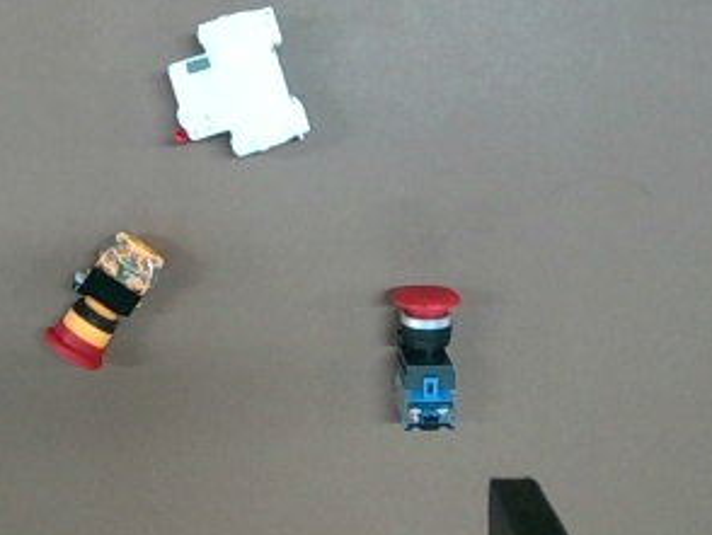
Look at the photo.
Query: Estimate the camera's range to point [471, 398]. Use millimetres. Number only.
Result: 587
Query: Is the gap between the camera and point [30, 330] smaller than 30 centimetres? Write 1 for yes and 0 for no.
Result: 0
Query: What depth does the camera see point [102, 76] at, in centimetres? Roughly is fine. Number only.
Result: 54
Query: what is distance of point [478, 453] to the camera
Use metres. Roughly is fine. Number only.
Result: 0.59
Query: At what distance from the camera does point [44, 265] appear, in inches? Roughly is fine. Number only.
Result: 22
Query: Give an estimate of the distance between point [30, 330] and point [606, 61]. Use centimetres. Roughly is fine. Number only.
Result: 38
